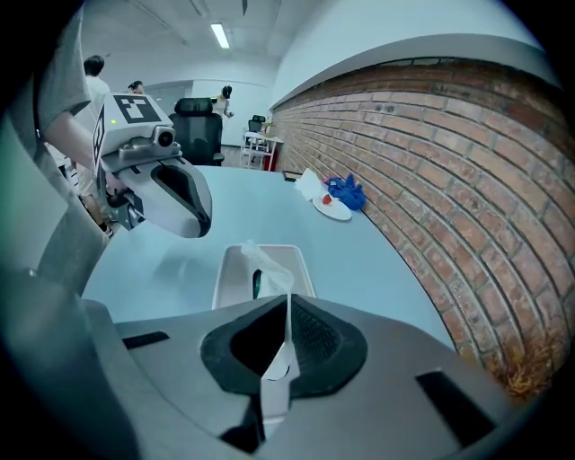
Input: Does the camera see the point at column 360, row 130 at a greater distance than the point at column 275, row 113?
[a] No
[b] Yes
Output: a
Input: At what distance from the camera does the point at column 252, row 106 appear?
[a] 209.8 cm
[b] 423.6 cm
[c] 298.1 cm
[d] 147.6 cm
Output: c
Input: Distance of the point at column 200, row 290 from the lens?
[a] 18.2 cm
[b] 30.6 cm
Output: a
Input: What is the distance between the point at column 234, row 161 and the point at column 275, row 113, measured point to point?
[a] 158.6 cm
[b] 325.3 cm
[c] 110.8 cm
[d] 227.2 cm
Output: a
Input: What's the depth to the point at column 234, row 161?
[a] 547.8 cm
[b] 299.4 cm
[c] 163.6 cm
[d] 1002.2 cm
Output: b
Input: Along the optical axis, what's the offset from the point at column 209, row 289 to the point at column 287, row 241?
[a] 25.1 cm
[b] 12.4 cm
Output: b
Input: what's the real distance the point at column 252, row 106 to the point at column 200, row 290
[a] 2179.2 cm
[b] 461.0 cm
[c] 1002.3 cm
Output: b
